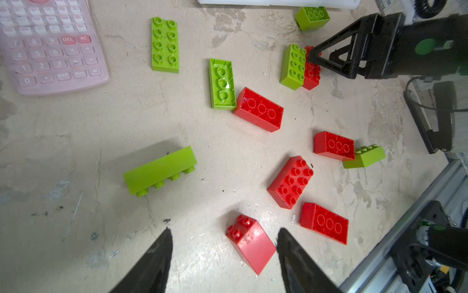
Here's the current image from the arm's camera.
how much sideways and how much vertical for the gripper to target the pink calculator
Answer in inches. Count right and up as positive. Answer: -6.6, +3.8
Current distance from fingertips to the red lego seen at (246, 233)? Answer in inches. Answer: 3.5
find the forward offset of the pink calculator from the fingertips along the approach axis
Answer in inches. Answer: 4.8
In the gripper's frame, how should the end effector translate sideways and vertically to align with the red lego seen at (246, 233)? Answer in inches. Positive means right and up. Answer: +0.9, -2.7
